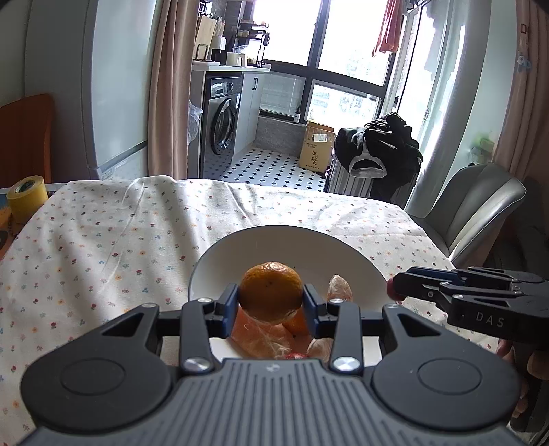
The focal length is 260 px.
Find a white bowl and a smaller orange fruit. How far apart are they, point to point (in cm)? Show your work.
White bowl: at (315, 254), depth ≈ 30.3 cm
Smaller orange fruit: at (269, 288), depth ≈ 12.6 cm
Difference across the image ≈ 5.4 cm
Depth difference = 30.3 − 12.6 = 17.7 cm
Straight-line distance = √(difference across the image² + depth difference²) = √(5.4² + 17.7²) = 18.5 cm
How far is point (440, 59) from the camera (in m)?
0.99
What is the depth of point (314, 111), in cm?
254.6
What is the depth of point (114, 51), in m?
0.59
